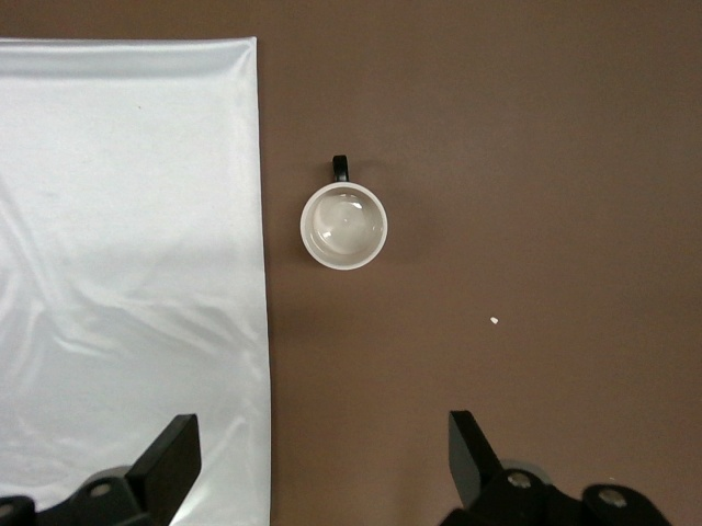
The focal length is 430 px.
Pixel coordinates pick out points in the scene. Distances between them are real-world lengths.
The vector from the spot at (584, 48) to the spot at (272, 487) has a length of 70.9 centimeters.
The spot at (174, 163) is at a depth of 53.2 centimeters.
In this image, the depth of the spot at (272, 487) is roughly 60.6 centimeters.
